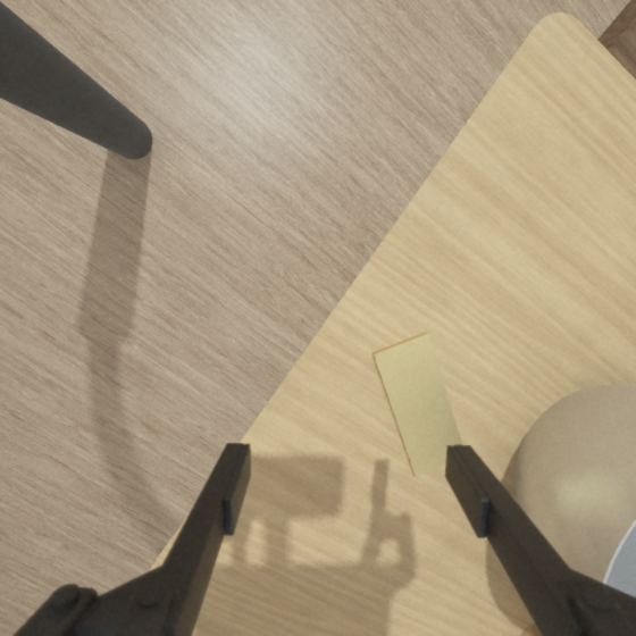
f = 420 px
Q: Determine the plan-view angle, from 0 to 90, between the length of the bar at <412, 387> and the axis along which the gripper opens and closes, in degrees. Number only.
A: 70
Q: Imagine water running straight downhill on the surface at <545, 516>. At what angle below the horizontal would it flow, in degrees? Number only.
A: 78
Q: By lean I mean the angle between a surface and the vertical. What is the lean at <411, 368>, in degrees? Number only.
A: 90
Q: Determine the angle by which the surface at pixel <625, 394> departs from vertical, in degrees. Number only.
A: 16
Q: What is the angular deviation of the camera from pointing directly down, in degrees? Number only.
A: 14
